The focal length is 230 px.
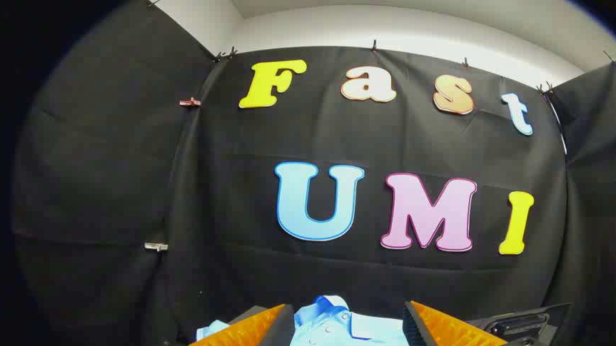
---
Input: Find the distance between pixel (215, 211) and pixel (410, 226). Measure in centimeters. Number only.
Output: 77.3
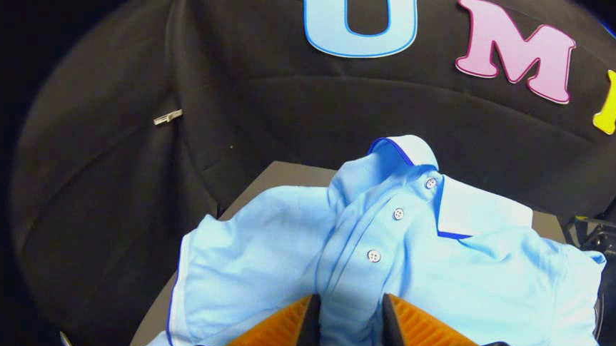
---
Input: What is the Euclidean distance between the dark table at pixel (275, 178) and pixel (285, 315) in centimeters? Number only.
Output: 20.3
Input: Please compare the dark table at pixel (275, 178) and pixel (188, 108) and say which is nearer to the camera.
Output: dark table at pixel (275, 178)
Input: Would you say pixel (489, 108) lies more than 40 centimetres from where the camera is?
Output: Yes.
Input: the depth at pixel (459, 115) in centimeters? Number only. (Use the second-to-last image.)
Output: 79.8
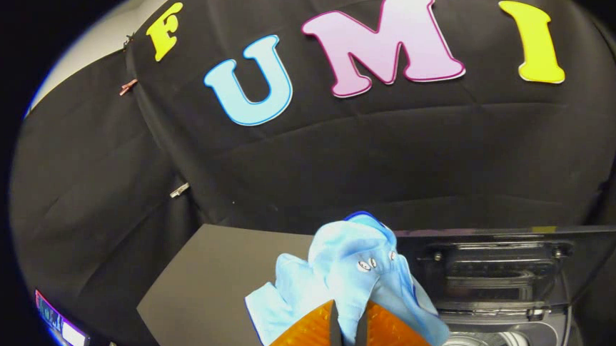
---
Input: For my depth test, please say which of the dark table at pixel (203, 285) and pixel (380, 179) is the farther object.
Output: pixel (380, 179)
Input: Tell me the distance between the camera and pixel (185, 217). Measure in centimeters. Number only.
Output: 108.7
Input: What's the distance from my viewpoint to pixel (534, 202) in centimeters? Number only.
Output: 52.6
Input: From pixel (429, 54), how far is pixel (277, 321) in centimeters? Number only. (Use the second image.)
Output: 68.1
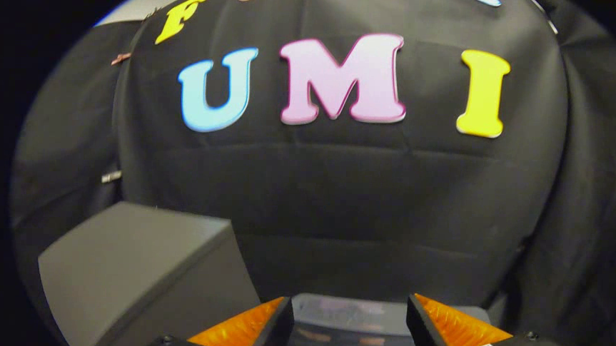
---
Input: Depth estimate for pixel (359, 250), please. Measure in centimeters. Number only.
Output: 73.5
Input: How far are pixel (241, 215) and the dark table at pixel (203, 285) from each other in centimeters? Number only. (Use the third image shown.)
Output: 86.5
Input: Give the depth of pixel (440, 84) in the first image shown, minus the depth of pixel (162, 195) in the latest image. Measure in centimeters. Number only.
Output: -13.2
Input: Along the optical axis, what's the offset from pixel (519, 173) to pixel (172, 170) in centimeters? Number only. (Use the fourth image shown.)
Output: 40.5
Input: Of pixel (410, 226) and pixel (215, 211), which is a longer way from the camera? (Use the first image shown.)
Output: pixel (215, 211)
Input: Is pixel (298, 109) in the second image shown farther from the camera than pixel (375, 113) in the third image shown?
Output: Yes.
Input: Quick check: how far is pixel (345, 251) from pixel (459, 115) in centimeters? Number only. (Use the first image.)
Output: 80.4
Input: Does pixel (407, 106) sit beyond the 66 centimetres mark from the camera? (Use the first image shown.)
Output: Yes.
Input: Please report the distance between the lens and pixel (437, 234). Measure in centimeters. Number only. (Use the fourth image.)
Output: 63.6
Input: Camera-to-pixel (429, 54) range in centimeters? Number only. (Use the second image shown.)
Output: 47.3
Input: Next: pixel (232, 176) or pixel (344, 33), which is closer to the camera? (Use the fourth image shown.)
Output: pixel (344, 33)
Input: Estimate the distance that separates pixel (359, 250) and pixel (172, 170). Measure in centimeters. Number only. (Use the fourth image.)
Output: 87.4
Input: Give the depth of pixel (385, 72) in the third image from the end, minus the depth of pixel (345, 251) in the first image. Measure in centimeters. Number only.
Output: -22.0
